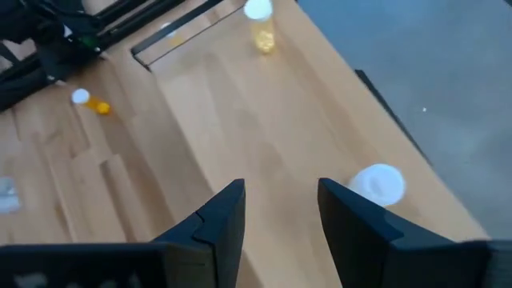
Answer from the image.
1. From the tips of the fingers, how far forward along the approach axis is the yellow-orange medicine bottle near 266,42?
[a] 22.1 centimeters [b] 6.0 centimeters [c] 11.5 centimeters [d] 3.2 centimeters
[a]
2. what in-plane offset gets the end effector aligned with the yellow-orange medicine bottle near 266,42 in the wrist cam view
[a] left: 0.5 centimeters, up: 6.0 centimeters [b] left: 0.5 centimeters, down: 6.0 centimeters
[a]
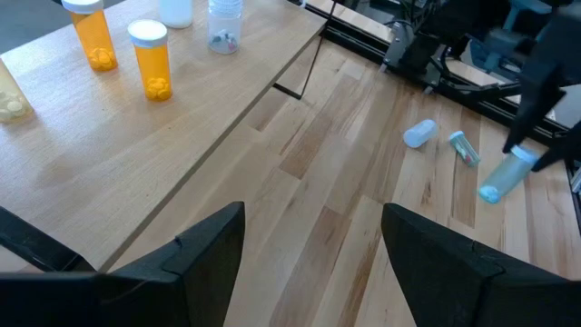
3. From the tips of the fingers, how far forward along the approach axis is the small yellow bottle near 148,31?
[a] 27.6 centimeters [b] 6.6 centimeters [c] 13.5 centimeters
[c]
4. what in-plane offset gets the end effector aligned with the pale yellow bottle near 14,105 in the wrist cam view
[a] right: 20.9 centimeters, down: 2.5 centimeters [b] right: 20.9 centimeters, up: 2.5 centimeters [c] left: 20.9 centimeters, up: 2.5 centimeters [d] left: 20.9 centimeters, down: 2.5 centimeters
[c]
